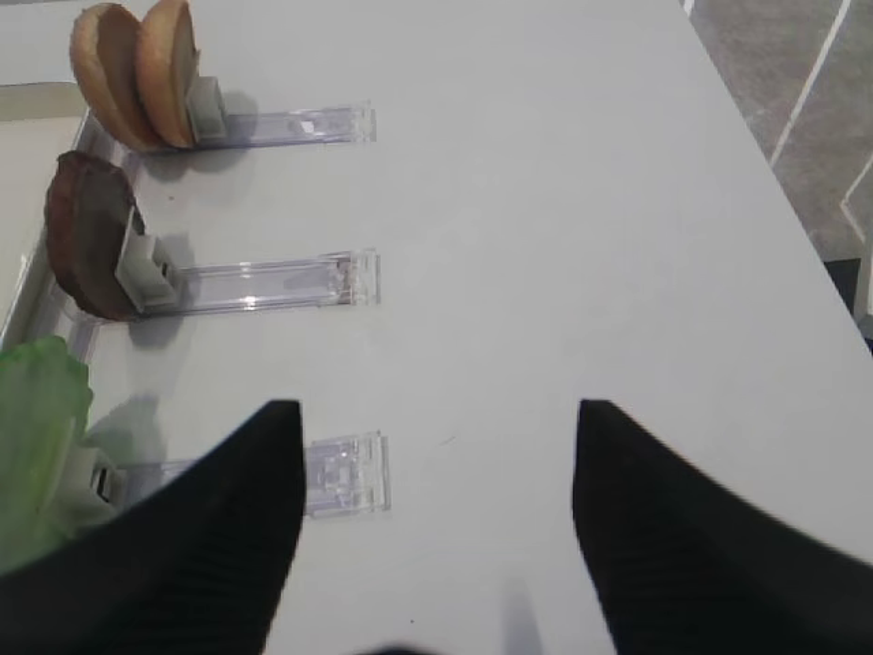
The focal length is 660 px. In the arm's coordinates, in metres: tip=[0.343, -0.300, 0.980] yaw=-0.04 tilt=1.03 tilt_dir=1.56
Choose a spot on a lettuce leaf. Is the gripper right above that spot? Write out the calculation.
Lettuce leaf: at (34, 437)
Spot straight below the gripper: (454, 647)
Error right in the image ≈ -0.153 m
Error up in the image ≈ 0.058 m
Image right, in the arm's axes = (cos(yaw), sin(yaw)) = (cos(-0.04), sin(-0.04)) = (0.999, -0.040)
Image up, in the arm's axes = (-sin(yaw), cos(yaw)) = (0.040, 0.999)
Move = error right × image right + error up × image up = -0.153 × (0.999, -0.040) + 0.058 × (0.040, 0.999) = (-0.151, 0.064) m
Target = tip + move = (0.343, -0.300) + (-0.151, 0.064) = (0.192, -0.236) m
Length of the move = √((-0.151)² + 0.064²) = 0.164 m
Lined up (within 0.02 m)? 0.164 ≥ 0.02, so no
